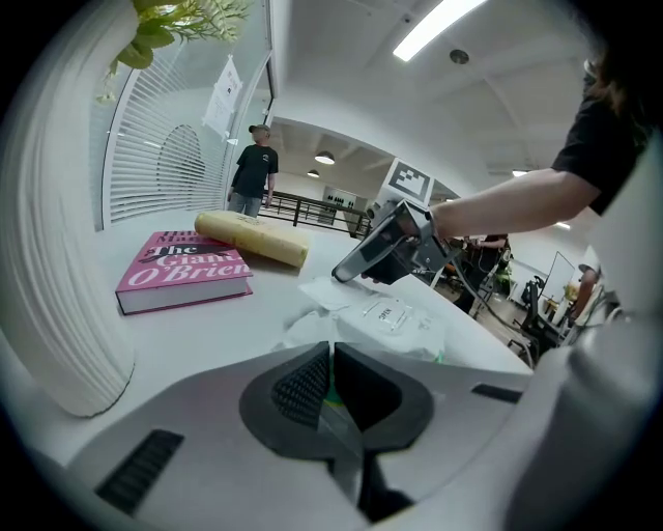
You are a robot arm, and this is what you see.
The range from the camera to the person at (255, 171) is 1.575 m.
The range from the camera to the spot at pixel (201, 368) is 0.089 m.
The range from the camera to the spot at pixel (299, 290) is 0.239 m.
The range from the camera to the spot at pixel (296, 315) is 0.185 m.
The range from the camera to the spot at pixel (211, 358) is 0.101 m.
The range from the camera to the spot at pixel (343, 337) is 0.125 m.
